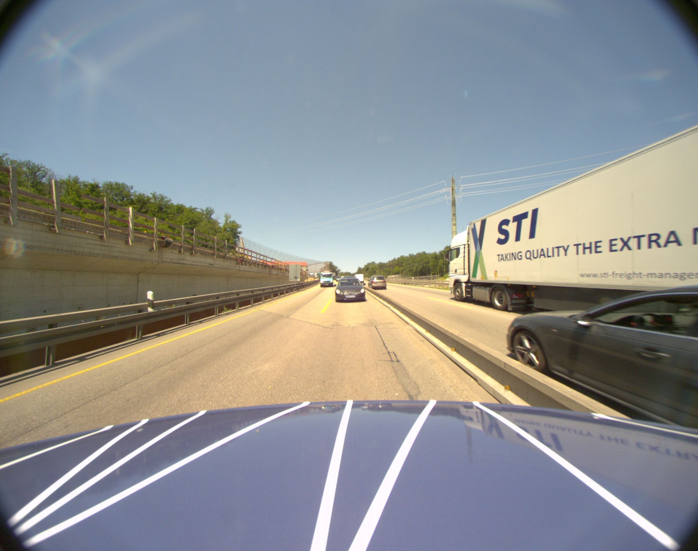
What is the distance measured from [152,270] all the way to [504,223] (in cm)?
1663

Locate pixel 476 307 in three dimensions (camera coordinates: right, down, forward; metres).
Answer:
(6.14, 1.40, 11.91)

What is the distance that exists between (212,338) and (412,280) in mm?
32181

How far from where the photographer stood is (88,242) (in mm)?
9142

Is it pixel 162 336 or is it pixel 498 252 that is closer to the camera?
pixel 162 336

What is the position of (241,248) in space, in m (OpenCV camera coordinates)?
(-10.09, -2.75, 22.75)

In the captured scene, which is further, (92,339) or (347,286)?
(347,286)

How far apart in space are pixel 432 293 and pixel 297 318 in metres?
14.7

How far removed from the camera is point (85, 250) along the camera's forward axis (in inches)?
355

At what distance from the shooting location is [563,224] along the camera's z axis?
6.71 m

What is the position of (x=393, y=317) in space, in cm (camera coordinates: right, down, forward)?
(173, 155, 975)

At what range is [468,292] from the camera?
12311 mm

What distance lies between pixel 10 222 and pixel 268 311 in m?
8.49

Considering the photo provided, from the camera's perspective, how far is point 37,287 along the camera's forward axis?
842 cm

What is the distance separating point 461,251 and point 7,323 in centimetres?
1781

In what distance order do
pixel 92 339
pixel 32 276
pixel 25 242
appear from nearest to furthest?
pixel 92 339
pixel 25 242
pixel 32 276

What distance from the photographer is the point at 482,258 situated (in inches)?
435

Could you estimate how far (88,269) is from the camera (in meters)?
9.75

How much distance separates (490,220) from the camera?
10132mm

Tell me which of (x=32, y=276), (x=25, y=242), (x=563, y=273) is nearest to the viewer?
(x=563, y=273)

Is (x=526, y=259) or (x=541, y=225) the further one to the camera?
(x=526, y=259)

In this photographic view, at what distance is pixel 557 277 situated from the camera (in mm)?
6939

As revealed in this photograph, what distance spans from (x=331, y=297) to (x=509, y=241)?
12820 mm
